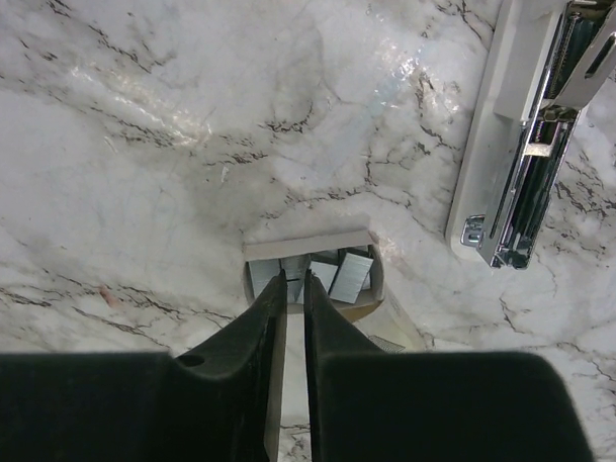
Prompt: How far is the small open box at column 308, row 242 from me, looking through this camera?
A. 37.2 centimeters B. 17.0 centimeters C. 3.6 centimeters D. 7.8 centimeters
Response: B.

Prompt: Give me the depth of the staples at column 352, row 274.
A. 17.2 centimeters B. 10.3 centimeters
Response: A.

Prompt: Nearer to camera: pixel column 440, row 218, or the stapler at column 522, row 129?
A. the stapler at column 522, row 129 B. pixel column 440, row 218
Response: A.

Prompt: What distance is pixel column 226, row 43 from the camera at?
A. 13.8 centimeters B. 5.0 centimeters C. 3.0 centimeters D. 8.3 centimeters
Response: A.

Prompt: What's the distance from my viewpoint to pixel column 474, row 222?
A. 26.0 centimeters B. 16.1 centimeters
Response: B.

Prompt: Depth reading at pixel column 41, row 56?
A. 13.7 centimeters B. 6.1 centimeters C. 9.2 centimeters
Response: A.

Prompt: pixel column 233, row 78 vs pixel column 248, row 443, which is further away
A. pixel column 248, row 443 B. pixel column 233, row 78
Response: B.

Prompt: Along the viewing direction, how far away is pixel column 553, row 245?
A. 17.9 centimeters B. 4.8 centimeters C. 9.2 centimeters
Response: A.

